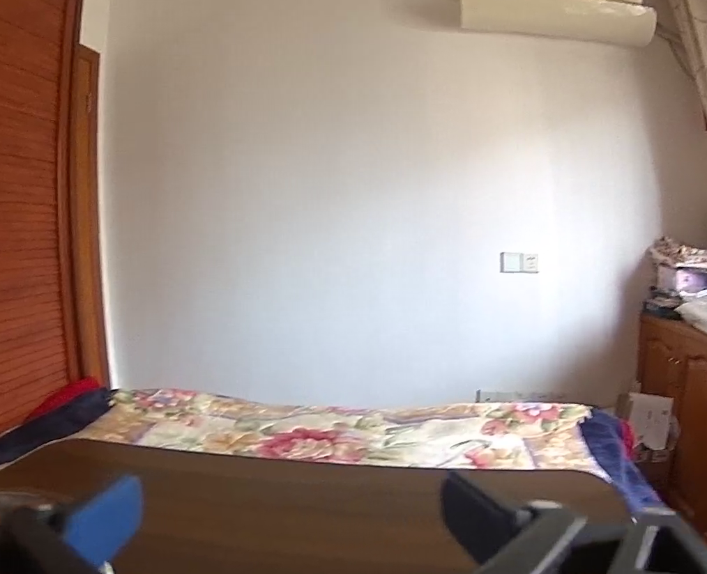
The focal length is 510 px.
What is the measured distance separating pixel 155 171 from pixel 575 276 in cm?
204.0

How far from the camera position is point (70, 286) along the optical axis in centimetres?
137.9

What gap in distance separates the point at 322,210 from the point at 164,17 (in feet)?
4.524

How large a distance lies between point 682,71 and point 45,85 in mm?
2695

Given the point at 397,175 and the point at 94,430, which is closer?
the point at 94,430

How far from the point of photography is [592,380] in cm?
219.3

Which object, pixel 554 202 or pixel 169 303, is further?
pixel 169 303

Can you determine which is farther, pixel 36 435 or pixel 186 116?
pixel 186 116

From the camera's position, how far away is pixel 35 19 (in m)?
1.156

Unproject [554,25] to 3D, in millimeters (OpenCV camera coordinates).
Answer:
(935, -1213, 2015)

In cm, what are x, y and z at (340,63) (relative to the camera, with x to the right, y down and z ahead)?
(-3.7, -104.8, 225.0)

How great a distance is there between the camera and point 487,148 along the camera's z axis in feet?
7.214

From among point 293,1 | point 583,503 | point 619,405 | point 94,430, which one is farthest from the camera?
point 293,1

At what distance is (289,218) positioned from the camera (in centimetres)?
232.8

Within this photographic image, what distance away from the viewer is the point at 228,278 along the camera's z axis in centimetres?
237.7

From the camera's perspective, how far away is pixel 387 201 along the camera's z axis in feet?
7.446

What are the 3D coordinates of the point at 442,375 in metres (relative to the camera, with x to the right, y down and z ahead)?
(0.404, 0.389, 2.284)

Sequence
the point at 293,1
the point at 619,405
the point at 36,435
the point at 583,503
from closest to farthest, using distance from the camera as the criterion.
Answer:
the point at 583,503
the point at 36,435
the point at 619,405
the point at 293,1

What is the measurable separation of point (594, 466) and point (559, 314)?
1186mm

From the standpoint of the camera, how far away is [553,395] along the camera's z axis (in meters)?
2.221

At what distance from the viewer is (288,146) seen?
7.565ft

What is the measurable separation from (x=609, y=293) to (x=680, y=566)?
2379 mm

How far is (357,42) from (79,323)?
1.728 meters
